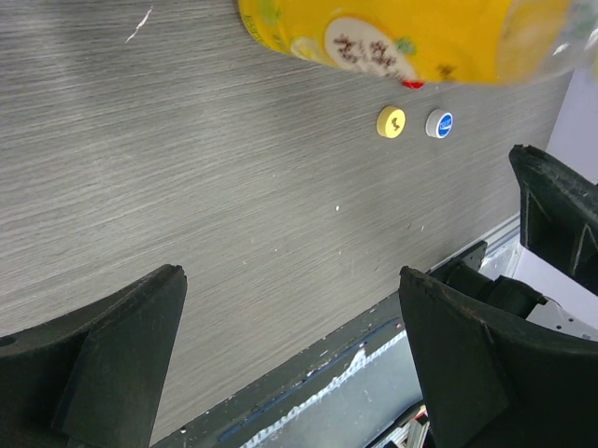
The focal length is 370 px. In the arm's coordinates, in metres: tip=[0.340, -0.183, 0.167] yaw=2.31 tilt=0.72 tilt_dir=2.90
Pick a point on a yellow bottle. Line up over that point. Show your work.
Yellow bottle: pixel (470, 41)
Where the gripper would land: (164, 167)
Offset right in the picture ~ 0.073 m
Offset up in the picture ~ 0.083 m
Picture right, in the arm's axes = (cos(yaw), sin(yaw)) = (cos(2.31), sin(2.31)) = (-0.674, 0.739)
Picture up, in the arm's axes = (-sin(yaw), cos(yaw)) = (-0.739, -0.674)
Move = offset right * picture right + offset up * picture up = 0.073 * (-0.674, 0.739) + 0.083 * (-0.739, -0.674) = (-0.111, -0.002) m
Target = tip + move = (0.340, -0.183) + (-0.111, -0.002) = (0.229, -0.185) m
Distance to move = sqrt((-0.111)**2 + (-0.002)**2) = 0.111 m
Lined up already (within 0.02 m)? 0.111 >= 0.02, so no
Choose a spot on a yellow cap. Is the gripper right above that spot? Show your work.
Yellow cap: pixel (391, 120)
Where the gripper would land: (164, 167)
Offset right in the picture ~ 0.221 m
Offset up in the picture ~ 0.006 m
Picture right, in the arm's axes = (cos(yaw), sin(yaw)) = (cos(2.31), sin(2.31)) = (-0.674, 0.739)
Picture up, in the arm's axes = (-sin(yaw), cos(yaw)) = (-0.739, -0.674)
Move = offset right * picture right + offset up * picture up = 0.221 * (-0.674, 0.739) + 0.006 * (-0.739, -0.674) = (-0.153, 0.159) m
Target = tip + move = (0.340, -0.183) + (-0.153, 0.159) = (0.187, -0.024) m
Distance to move = sqrt((-0.153)**2 + 0.159**2) = 0.221 m
Lined up (within 0.02 m)? 0.221 >= 0.02, so no
